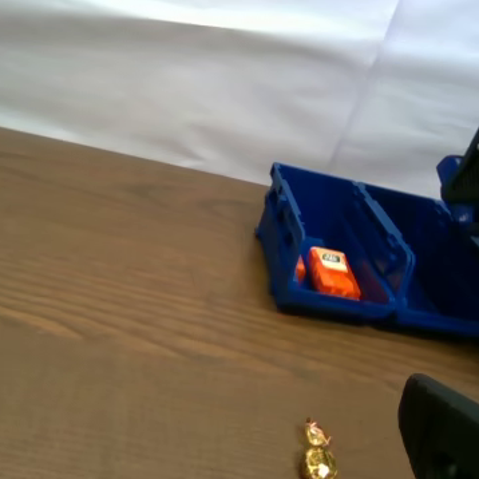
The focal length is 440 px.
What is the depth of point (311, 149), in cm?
58.4
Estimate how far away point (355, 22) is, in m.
0.502
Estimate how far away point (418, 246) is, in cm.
49.8
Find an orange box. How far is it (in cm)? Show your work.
Position in the image: (332, 277)
Edges: (309, 267), (354, 276)
Apparent size = sqrt((354 - 309)**2 + (276 - 267)**2) = 46 px
True size ~ 4.2 cm
Depth = focal length * true size / apparent size = 440 * 4.2 / 46 = 40.2 cm
